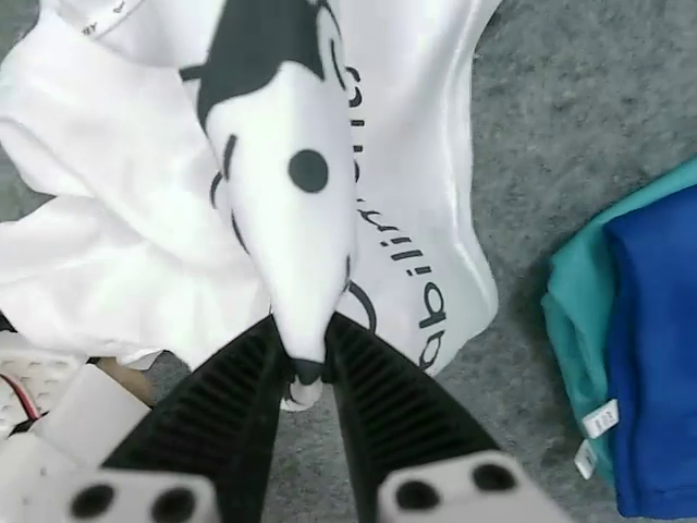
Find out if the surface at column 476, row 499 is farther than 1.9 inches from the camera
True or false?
true
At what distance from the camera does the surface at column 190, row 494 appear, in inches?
around 2.9 inches
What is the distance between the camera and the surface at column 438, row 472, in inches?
around 3.1 inches
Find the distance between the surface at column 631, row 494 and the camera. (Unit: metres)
around 0.248 metres
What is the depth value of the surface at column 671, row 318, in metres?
around 0.198 metres
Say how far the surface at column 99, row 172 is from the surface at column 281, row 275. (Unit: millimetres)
around 107 millimetres
